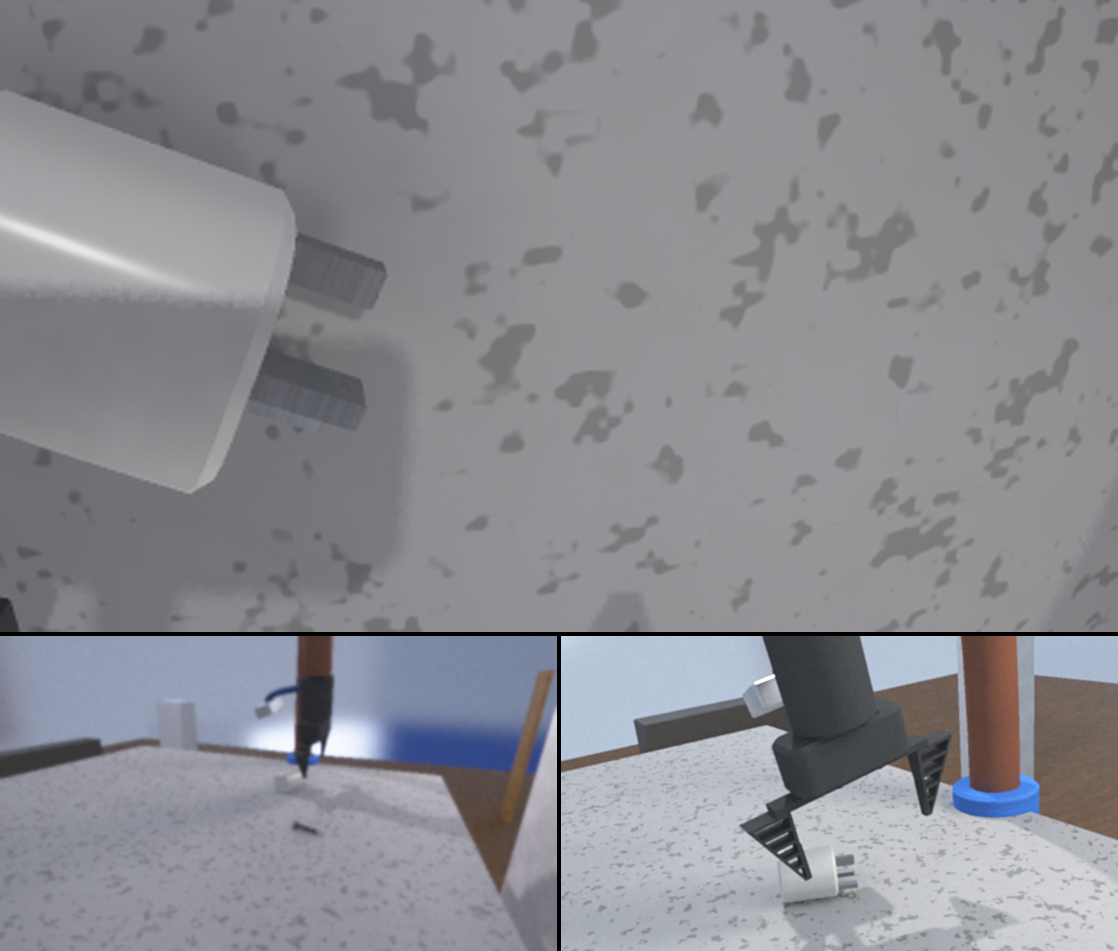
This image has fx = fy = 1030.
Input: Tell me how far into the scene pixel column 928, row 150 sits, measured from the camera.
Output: Relative to the camera, pixel column 928, row 150 sits at a depth of 6.9 inches.
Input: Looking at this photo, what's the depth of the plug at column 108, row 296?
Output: In camera coordinates, the plug at column 108, row 296 has a depth of 4.4 inches.
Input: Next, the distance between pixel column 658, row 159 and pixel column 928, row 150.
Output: The estimated distance from pixel column 928, row 150 to pixel column 658, row 159 is 2.0 inches.
